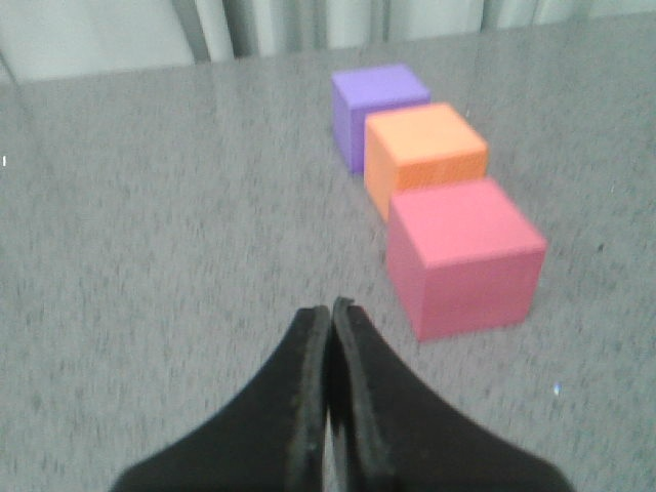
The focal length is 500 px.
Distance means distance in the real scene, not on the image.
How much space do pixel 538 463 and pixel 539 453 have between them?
184 millimetres

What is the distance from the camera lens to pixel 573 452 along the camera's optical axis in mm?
217

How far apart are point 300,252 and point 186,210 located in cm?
9.8

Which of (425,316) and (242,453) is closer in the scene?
(242,453)

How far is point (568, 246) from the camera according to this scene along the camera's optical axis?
317 mm

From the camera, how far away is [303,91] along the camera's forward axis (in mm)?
511

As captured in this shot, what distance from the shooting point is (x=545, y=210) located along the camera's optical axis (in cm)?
34.5

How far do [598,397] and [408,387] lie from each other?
0.199 metres

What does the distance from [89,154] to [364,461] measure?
0.430 meters

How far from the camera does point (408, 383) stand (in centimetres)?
8.4

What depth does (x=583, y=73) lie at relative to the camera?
20.15 inches

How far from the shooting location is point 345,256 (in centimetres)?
31.9

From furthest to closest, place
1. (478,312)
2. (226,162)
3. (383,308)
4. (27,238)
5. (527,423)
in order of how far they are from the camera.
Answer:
(226,162) → (27,238) → (383,308) → (478,312) → (527,423)

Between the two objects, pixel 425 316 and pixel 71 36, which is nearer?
pixel 425 316

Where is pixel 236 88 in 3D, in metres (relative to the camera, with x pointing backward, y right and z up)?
(-0.524, -0.096, 0.140)

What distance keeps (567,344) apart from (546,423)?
49 mm

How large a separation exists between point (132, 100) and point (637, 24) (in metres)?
0.593

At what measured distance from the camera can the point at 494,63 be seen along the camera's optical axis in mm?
543

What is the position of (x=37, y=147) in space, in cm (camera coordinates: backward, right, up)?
(-44.5, -25.6, 6.7)

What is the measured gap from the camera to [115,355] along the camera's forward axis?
0.268 metres

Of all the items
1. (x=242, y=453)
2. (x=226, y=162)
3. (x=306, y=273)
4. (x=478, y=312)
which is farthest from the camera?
(x=226, y=162)

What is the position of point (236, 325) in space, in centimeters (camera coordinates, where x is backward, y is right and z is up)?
(-28.0, -5.1, -5.7)

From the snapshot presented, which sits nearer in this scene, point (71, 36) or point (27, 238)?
point (27, 238)
